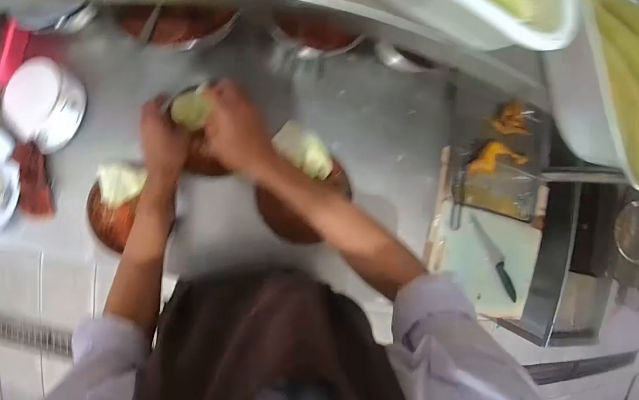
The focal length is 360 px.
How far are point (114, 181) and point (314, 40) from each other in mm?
446

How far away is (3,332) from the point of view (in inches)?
49.37

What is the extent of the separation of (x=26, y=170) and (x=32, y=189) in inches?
1.68

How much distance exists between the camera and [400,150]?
0.746 meters

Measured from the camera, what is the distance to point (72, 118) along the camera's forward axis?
0.570 metres

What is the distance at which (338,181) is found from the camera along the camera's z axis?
68.2 centimetres

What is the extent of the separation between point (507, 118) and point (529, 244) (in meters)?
0.324

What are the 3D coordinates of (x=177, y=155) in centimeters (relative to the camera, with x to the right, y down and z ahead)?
(-21.2, -7.1, 51.5)

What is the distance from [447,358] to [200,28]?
636mm

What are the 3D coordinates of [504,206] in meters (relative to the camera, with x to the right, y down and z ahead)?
(0.455, 0.005, 0.801)

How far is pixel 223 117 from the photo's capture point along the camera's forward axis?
0.452 metres

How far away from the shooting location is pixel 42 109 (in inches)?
20.95

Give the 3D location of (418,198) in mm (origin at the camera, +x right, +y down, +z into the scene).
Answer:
(213, -5, 759)

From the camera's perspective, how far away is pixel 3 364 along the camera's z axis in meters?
1.201

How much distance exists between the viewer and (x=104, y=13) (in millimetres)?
620

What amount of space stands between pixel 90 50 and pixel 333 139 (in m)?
0.558

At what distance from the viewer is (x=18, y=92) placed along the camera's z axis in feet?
1.658
